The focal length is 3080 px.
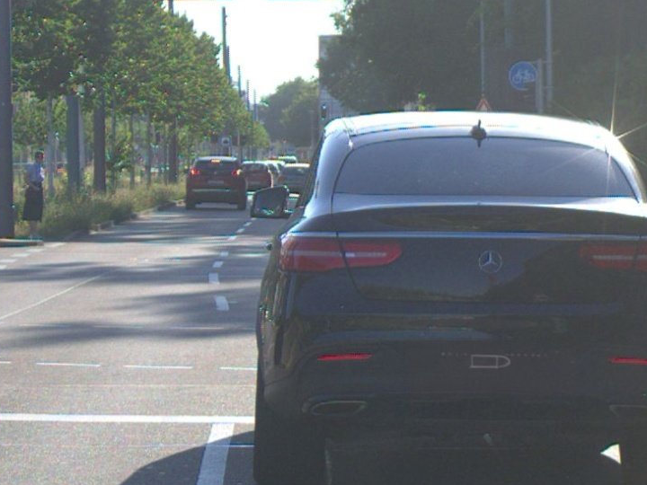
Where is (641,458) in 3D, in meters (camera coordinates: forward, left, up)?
(13.67, -1.40, -0.95)

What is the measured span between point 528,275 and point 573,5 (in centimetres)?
5733

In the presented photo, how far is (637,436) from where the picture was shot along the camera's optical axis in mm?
13343

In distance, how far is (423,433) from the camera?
522 inches

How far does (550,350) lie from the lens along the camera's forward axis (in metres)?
12.9

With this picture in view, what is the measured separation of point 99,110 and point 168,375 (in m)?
55.9

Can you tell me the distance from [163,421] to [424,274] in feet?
16.6

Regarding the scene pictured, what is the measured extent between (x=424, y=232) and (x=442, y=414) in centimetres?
76

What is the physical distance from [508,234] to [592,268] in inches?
14.8

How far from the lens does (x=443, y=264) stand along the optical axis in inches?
513

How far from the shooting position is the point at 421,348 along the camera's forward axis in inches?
506

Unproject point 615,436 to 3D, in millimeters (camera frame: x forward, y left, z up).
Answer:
(13346, -1258, -830)

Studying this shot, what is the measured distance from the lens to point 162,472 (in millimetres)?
14916

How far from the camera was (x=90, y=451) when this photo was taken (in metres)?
16.0

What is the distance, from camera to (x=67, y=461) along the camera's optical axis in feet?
50.5

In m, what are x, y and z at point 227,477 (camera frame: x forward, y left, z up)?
(14.62, 0.46, -1.11)

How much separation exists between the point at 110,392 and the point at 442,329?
7614mm

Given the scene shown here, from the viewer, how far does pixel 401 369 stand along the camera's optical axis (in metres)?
12.7
